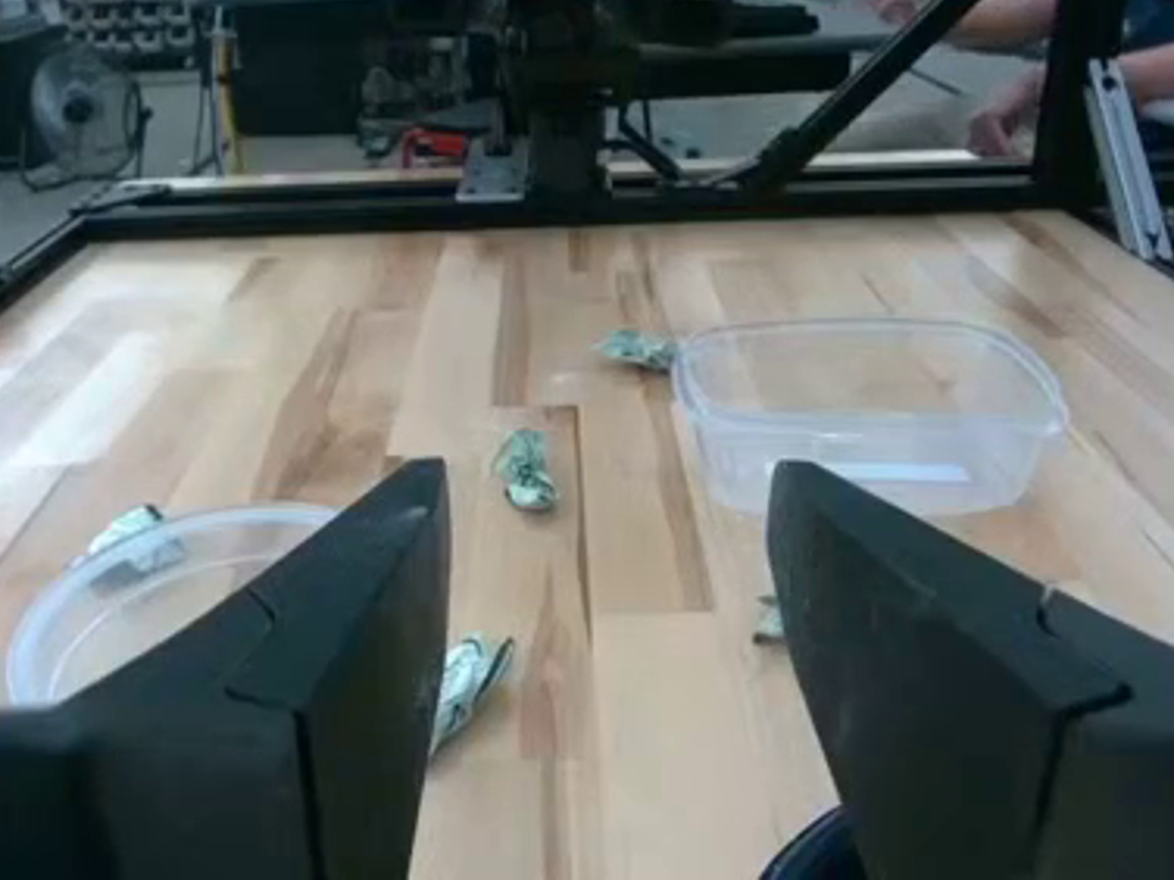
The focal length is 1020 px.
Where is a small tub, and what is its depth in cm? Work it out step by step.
Position in the image: (919, 407)
Opposite edges: (687, 414), (1065, 420)
Size in pixels = √((1065 - 687)² + (420 - 414)²) = 378 px
Real size ≈ 15.7 cm
Distance from the camera = focal length × real size / size in pixels = 1020 × 15.7 / 378 = 42.4 cm
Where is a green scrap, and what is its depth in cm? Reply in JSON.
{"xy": [522, 457], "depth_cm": 42.4}
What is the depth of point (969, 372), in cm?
48.4
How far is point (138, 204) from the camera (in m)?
0.74
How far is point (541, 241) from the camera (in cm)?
67.1
